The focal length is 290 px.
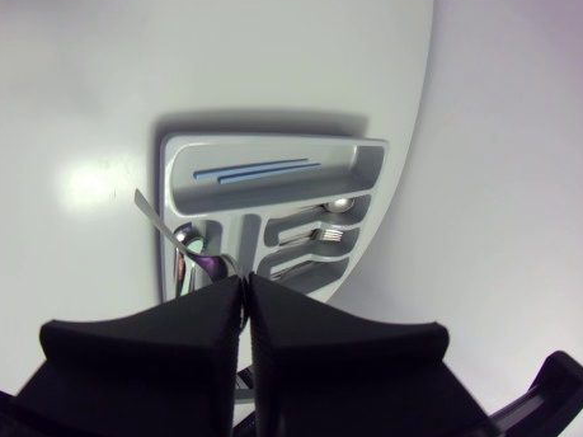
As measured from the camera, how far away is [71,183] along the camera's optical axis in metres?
0.210

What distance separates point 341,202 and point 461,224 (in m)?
0.348

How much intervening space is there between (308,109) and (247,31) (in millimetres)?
142

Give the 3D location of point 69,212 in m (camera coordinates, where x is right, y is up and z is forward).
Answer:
(-0.213, 0.003, 0.220)

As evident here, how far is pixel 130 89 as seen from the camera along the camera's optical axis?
211 millimetres

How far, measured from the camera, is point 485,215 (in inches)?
21.94

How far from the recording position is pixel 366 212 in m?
0.500

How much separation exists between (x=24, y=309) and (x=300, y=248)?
429 mm

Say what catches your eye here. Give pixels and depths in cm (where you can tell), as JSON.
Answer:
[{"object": "spoon", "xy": [339, 205]}, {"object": "fork", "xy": [330, 233], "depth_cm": 52.4}, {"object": "grey drawer organizer", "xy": [177, 163]}]

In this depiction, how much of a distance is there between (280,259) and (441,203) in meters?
0.437

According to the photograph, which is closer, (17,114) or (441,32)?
(17,114)

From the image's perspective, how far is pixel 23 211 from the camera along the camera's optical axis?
183 millimetres

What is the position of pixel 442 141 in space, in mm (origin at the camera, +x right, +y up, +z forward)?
(363, 174, 601)

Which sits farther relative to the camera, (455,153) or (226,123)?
(455,153)

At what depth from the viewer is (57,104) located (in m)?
0.170

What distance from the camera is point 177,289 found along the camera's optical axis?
35.4 centimetres

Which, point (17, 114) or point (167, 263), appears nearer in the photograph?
point (17, 114)

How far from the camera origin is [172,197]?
0.867 ft
